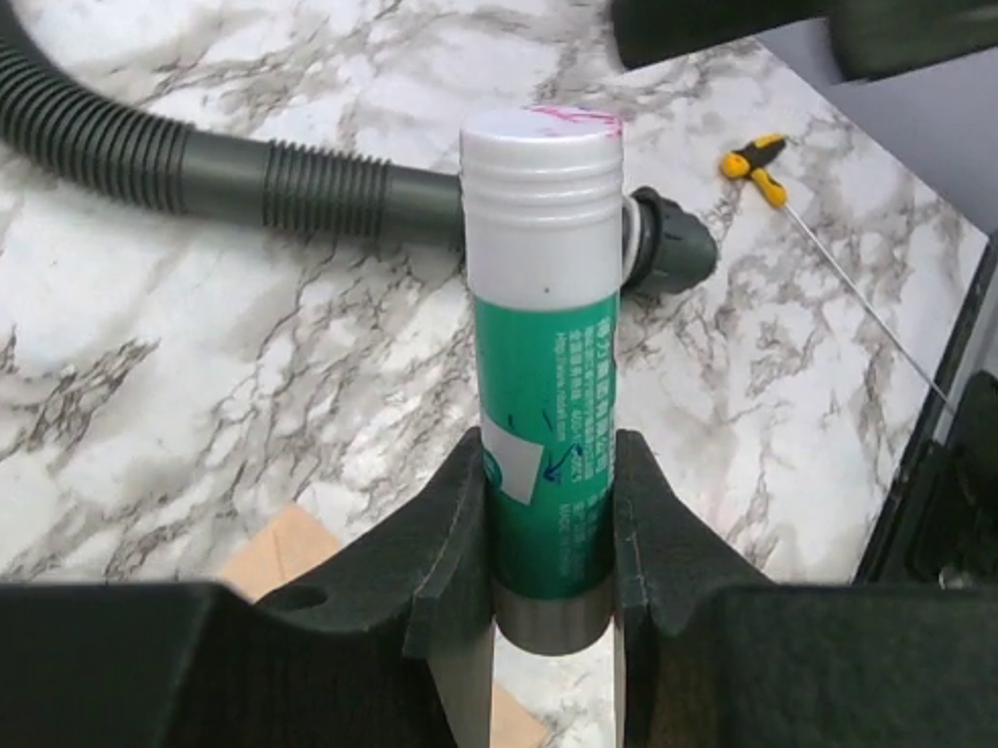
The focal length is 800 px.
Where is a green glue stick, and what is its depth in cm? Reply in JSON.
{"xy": [541, 165], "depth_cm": 9.0}
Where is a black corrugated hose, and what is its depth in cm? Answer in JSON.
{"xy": [145, 159], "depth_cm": 38.2}
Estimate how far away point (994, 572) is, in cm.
52.5
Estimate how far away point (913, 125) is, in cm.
72.8
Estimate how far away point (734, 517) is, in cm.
47.3
